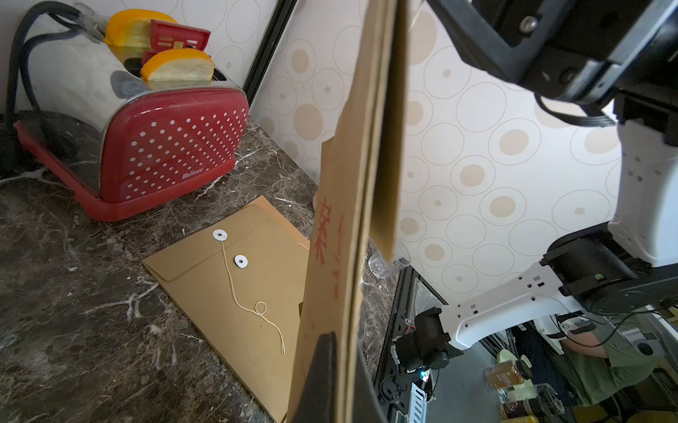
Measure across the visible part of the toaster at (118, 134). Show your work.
Real size ≈ 19.4 cm
Edges: (92, 217), (139, 74)
Size in the image = √((139 − 92)² + (217 − 74)²) = 151 px
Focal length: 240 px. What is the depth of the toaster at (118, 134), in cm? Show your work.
Depth = focal length × real size / size in the image = 240 × 19.4 / 151 = 30.8 cm
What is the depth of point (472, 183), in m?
0.642
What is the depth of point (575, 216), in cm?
58.0
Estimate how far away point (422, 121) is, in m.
0.633
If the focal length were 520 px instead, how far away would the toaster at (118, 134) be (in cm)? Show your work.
Depth = focal length × real size / size in the image = 520 × 19.4 / 151 = 66.8 cm
